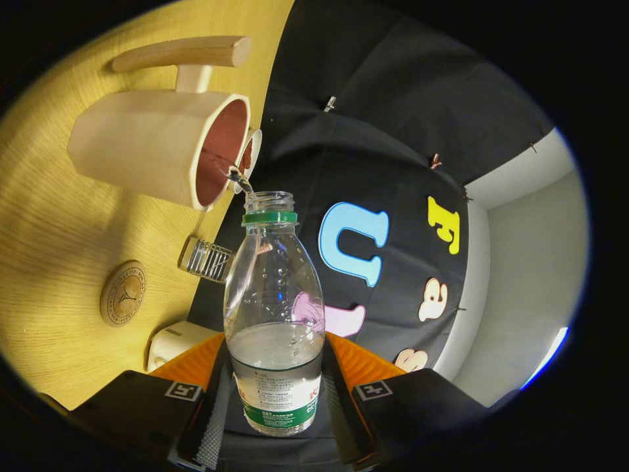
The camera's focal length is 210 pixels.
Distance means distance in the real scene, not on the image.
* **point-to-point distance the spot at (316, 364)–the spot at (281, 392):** 1.1 in
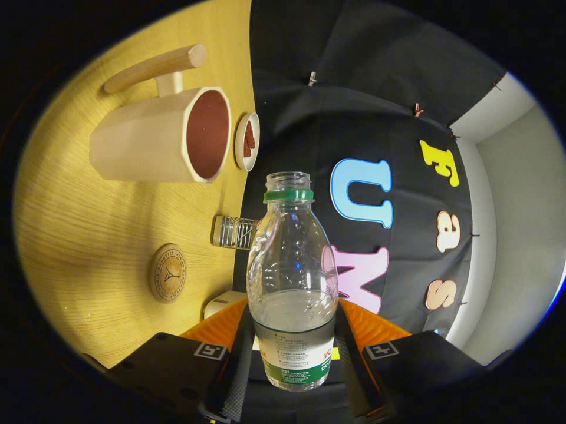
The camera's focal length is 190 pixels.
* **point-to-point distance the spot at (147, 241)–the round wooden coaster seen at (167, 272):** 2.8 in
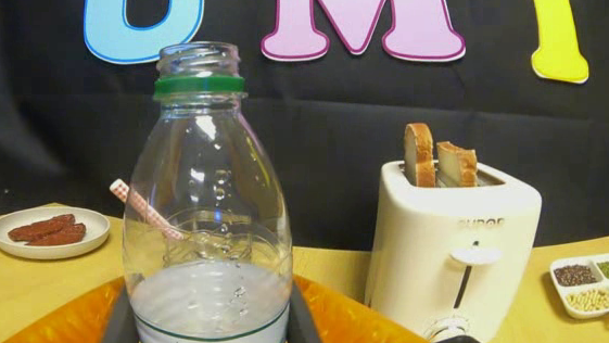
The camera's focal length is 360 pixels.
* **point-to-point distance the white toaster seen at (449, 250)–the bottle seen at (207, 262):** 7.0 in
